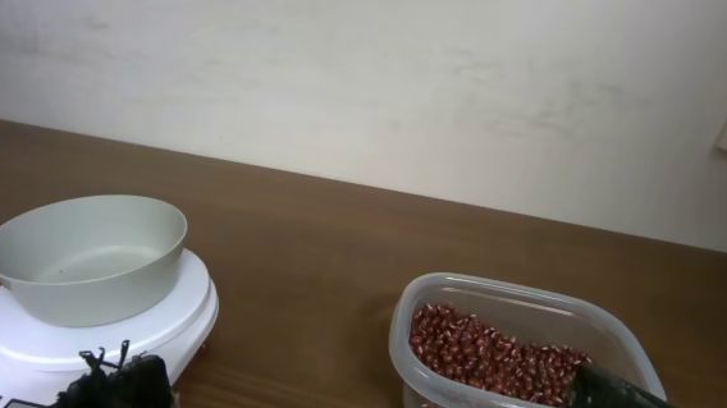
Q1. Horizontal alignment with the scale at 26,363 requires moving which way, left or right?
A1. left

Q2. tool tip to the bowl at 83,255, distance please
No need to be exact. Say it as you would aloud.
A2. thirty-three centimetres

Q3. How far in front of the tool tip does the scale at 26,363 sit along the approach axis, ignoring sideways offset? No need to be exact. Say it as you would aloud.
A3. twelve centimetres

